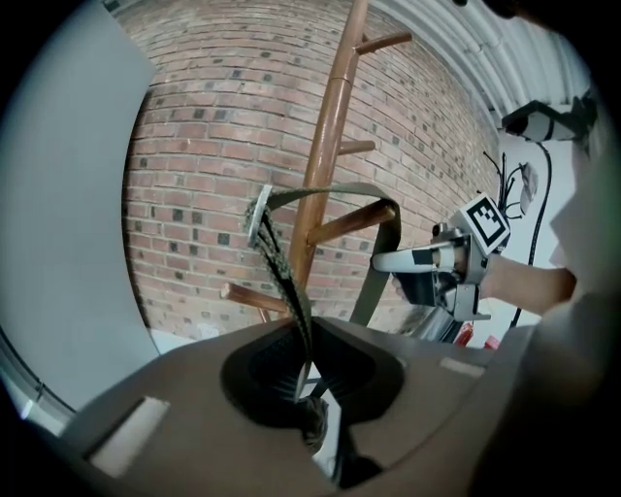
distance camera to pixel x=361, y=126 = 434 mm.
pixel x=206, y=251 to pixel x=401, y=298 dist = 1005 mm.
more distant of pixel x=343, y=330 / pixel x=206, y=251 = Pixel x=206, y=251.
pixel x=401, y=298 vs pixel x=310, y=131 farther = Pixel x=401, y=298.
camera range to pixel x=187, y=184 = 376 mm.
